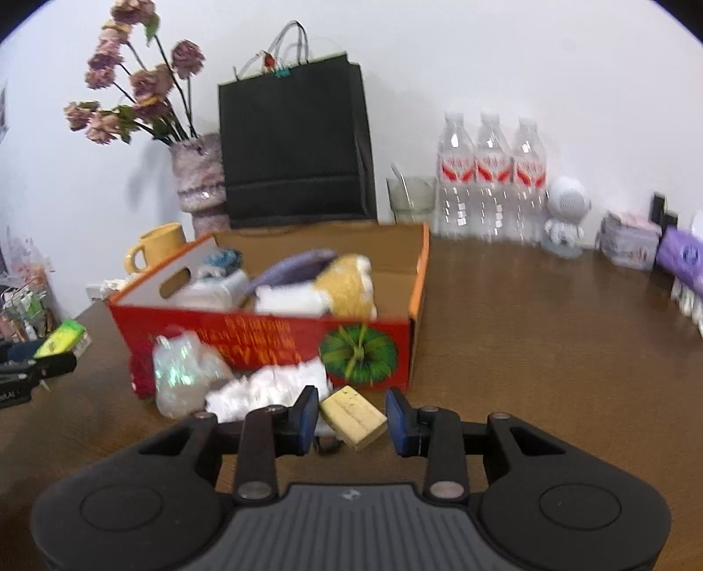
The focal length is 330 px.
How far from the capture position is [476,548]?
0.039m

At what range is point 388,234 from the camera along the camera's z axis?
0.422m

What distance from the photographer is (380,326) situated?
0.730 ft

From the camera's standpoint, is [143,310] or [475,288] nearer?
[143,310]

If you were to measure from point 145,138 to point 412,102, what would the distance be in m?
0.694

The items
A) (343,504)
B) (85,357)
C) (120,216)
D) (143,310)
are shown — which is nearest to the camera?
(343,504)

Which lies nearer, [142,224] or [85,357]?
[85,357]

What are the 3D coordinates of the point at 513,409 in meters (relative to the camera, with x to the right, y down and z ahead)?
(0.127, 0.073, 0.228)

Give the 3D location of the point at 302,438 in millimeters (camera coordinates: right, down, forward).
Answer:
(-14, 35, 90)

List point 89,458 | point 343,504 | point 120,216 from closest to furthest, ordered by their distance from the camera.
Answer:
point 343,504 < point 89,458 < point 120,216

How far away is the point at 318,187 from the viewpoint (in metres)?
0.502

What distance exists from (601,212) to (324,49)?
61.8 cm

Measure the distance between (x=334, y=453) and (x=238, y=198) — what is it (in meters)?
0.497

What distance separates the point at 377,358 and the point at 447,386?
0.069 m

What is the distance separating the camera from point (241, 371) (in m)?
0.292

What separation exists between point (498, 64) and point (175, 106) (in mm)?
657

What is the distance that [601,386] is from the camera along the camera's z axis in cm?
22.7

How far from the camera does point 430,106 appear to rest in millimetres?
483

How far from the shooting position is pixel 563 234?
476 millimetres

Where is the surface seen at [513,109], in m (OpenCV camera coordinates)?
(0.284, -0.364, 0.438)

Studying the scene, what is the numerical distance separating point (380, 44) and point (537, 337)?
547 mm

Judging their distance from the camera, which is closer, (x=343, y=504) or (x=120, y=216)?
(x=343, y=504)

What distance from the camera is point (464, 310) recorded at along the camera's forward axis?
35.7 cm
